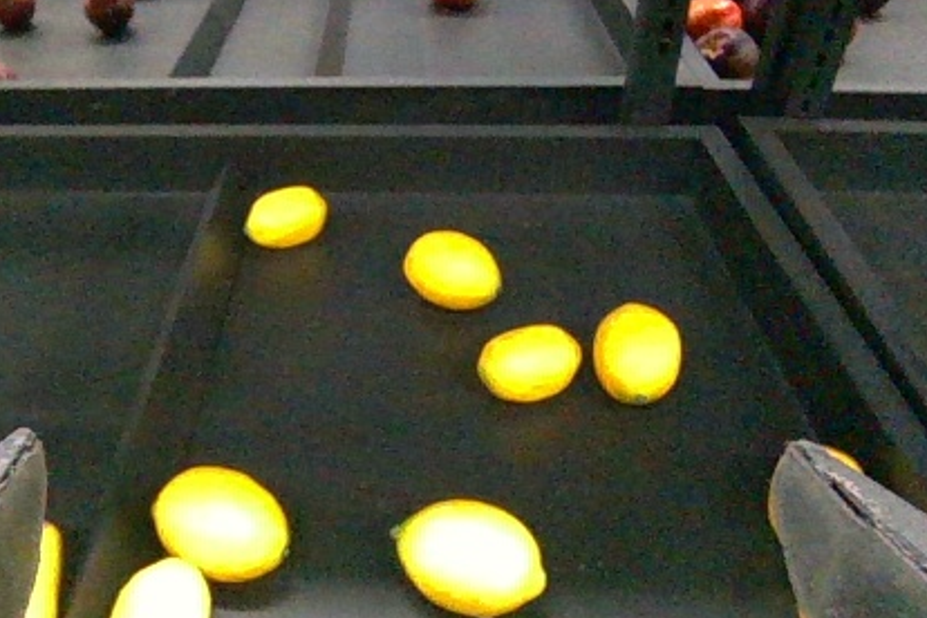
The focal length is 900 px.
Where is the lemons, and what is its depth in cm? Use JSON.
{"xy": [469, 558], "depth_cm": 54.0}
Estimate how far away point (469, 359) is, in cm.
75.1
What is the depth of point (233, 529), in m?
0.553
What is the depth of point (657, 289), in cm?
82.2
